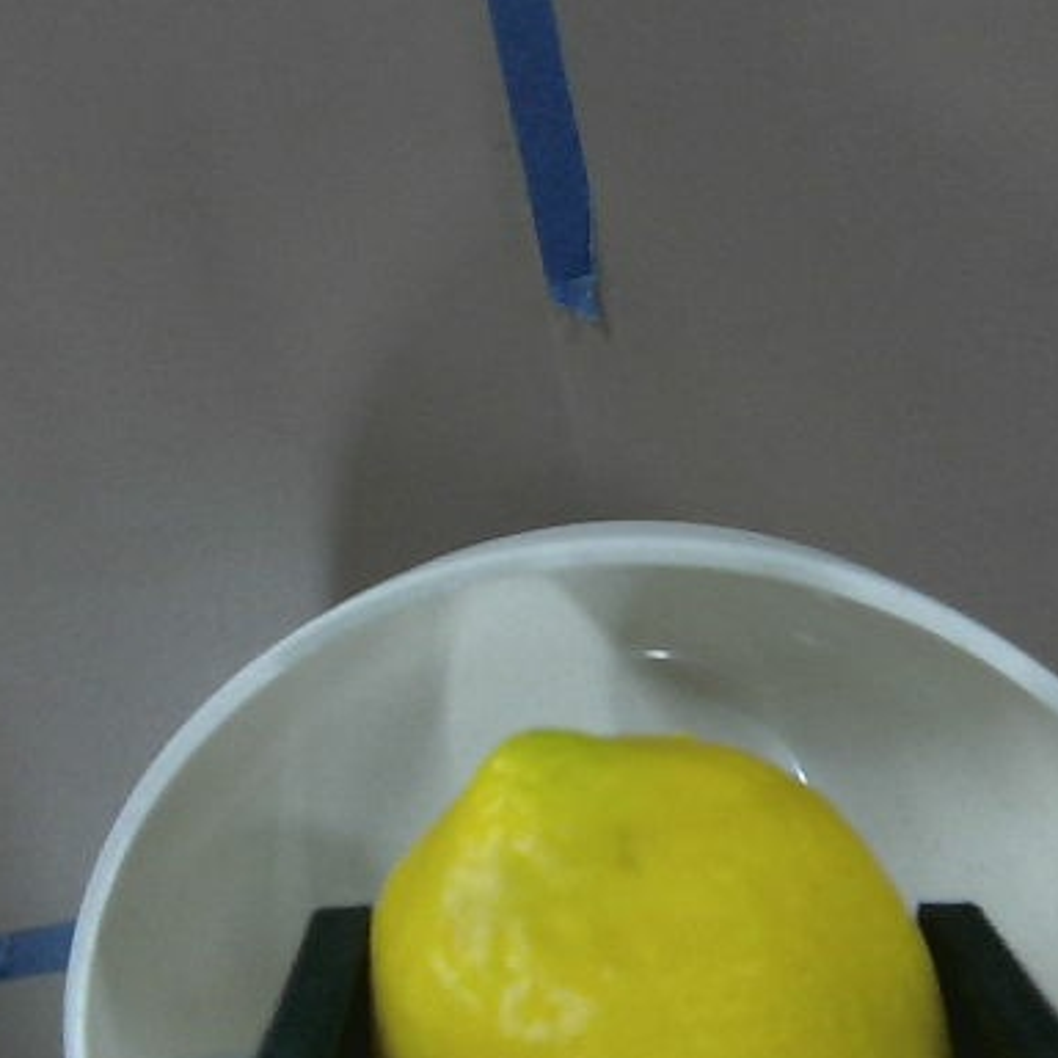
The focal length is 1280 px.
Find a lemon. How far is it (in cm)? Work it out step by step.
Location: (648, 960)
Endpoints: (373, 947), (921, 947)
Span in pixels = 921 − 373 = 548 px
Physical span ≈ 5.9 cm
Distance = focal length × physical span ÷ span in pixels = 1280 × 5.9 ÷ 548 = 13.8 cm
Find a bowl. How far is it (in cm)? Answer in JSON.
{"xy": [993, 792], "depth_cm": 21.7}
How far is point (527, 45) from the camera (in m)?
0.198
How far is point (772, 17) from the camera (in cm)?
19.4
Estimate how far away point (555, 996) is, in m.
0.128
